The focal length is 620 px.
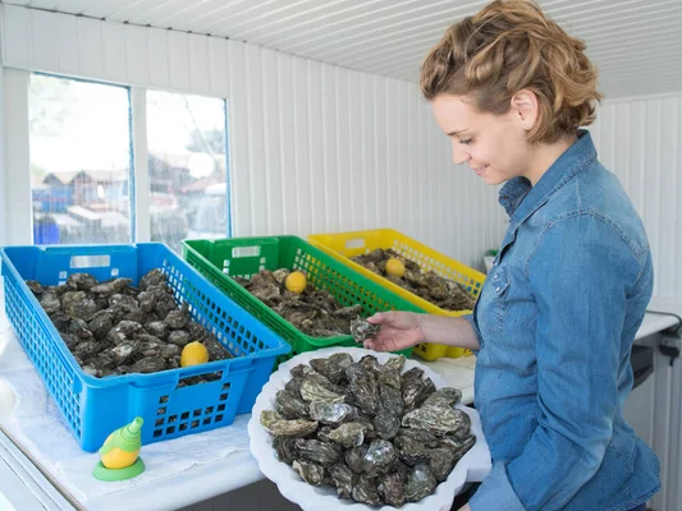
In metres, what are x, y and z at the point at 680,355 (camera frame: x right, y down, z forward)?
(1.48, 0.44, 2.69)

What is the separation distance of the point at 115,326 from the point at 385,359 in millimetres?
602

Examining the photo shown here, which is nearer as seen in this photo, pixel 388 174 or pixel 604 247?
pixel 604 247

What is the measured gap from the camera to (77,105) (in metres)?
1.72

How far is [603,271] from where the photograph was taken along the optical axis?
77 cm

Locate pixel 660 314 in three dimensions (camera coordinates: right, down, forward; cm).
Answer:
(132, 25, 255)

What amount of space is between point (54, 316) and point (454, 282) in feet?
4.01

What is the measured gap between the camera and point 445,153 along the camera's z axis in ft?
9.29

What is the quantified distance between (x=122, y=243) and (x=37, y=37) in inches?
22.4

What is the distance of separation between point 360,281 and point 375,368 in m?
0.60

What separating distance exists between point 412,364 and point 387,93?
150cm

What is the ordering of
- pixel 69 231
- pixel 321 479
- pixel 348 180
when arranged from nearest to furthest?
pixel 321 479 < pixel 69 231 < pixel 348 180

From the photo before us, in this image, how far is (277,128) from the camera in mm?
2151

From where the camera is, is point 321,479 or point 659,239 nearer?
point 321,479

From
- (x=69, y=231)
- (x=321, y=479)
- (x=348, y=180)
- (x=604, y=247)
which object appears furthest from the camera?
(x=348, y=180)

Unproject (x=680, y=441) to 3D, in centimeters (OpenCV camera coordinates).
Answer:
(150, 82, 273)

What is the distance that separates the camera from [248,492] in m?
1.94

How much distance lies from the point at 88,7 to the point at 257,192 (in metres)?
0.77

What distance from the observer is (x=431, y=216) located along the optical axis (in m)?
2.77

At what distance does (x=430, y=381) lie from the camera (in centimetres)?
123

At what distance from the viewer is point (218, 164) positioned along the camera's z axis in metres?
2.03

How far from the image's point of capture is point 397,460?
100cm

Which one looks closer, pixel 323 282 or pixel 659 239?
pixel 323 282
